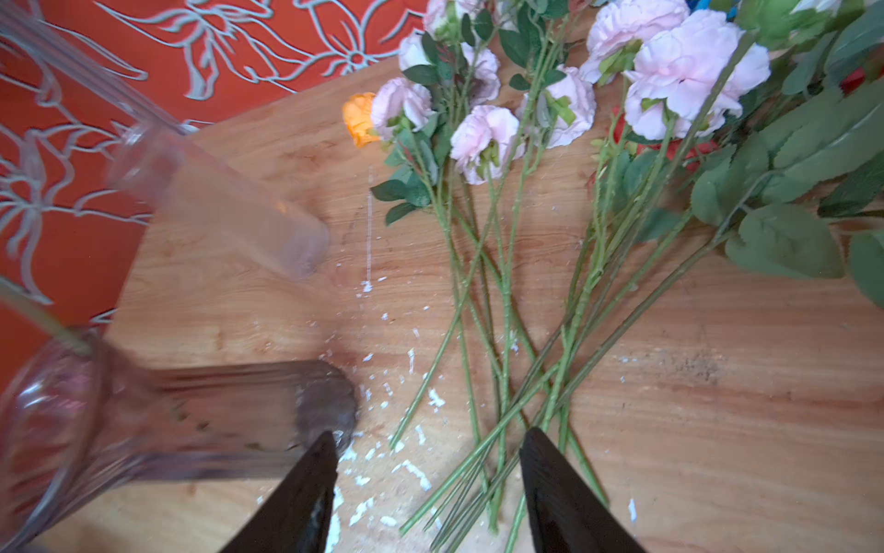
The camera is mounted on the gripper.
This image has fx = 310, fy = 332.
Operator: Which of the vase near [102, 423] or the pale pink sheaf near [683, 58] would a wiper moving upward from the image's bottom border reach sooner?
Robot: the vase
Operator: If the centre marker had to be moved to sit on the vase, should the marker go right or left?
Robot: left
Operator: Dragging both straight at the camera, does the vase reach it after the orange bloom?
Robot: no
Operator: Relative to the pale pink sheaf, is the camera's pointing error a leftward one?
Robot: yes
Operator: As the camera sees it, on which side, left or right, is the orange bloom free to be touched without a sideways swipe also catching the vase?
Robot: right
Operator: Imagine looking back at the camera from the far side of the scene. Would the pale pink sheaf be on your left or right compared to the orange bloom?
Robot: left
